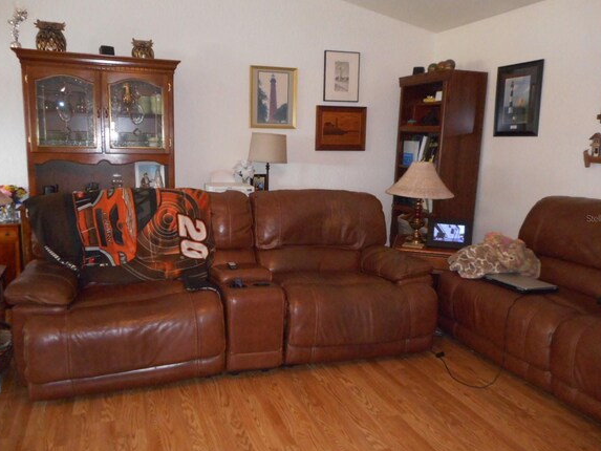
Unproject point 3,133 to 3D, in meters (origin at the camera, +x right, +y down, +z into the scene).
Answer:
(-2.26, -0.70, 3.62)

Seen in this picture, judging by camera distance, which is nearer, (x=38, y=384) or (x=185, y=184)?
(x=38, y=384)

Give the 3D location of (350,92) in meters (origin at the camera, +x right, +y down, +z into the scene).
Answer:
(0.46, -1.22, 4.45)

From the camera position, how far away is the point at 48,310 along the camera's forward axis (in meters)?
2.23

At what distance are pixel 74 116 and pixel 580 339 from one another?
3376 millimetres

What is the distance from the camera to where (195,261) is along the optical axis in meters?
2.84

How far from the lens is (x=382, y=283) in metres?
2.82

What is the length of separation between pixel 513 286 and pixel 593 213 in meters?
0.66

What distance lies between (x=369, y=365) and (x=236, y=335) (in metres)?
0.81

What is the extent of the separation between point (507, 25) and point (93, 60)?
3.06 meters

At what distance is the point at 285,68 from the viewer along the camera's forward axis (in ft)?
13.9

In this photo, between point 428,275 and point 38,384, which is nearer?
point 38,384

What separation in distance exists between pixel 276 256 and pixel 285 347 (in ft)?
2.10

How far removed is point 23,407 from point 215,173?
2.36 metres

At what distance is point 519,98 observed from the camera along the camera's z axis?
360 centimetres

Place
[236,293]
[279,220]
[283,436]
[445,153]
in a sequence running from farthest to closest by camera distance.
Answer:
1. [445,153]
2. [279,220]
3. [236,293]
4. [283,436]

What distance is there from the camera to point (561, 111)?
3.27 meters

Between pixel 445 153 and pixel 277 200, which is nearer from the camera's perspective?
pixel 277 200

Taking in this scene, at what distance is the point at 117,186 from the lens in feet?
12.8

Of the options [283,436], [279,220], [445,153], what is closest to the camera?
[283,436]

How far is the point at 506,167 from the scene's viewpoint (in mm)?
3774

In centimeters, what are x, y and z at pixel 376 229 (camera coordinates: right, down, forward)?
(51, 2, 331)

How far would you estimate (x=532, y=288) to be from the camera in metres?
2.61
